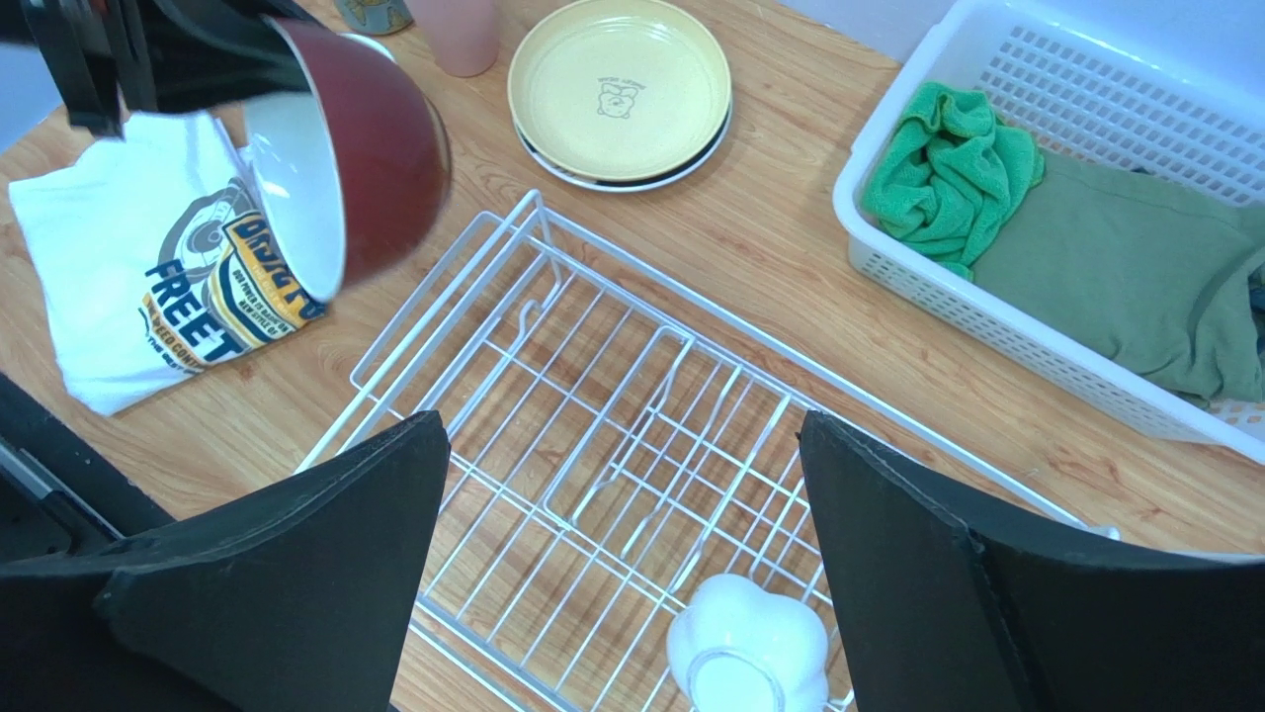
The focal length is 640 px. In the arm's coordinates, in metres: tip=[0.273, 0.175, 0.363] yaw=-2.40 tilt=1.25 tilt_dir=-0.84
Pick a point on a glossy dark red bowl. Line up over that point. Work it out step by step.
Glossy dark red bowl: at (349, 141)
Going straight down, the gripper lands at: (623, 546)
Error right in the picture: about -0.100 m
Error up in the picture: about 0.120 m
Picture right, in the arm's axes = (cos(yaw), sin(yaw)) = (cos(-2.40), sin(-2.40)) = (-0.737, -0.675)
Picture up, in the arm's axes = (-sin(yaw), cos(yaw)) = (0.675, -0.737)
Move = error right * picture right + error up * picture up = -0.100 * (-0.737, -0.675) + 0.120 * (0.675, -0.737) = (0.155, -0.021) m
New position = tip + move = (0.273, 0.175) + (0.155, -0.021) = (0.428, 0.154) m
Length of the move = sqrt(0.155^2 + (-0.021)^2) = 0.156 m
Lined up already (within 0.02 m)? 0.156 >= 0.02, so no
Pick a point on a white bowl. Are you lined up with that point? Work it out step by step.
White bowl: at (748, 644)
Going straight down, the gripper lands at: (623, 546)
Error right in the picture: about 0.068 m
Error up in the picture: about -0.060 m
Picture right, in the arm's axes = (cos(yaw), sin(yaw)) = (cos(-2.40), sin(-2.40)) = (-0.737, -0.675)
Picture up, in the arm's axes = (-sin(yaw), cos(yaw)) = (0.675, -0.737)
Move = error right * picture right + error up * picture up = 0.068 * (-0.737, -0.675) + (-0.060) * (0.675, -0.737) = (-0.091, -0.002) m
New position = tip + move = (0.273, 0.175) + (-0.091, -0.002) = (0.182, 0.173) m
Length of the move = sqrt((-0.091)^2 + (-0.002)^2) = 0.091 m
Lined up (within 0.02 m)? 0.091 >= 0.02, so no
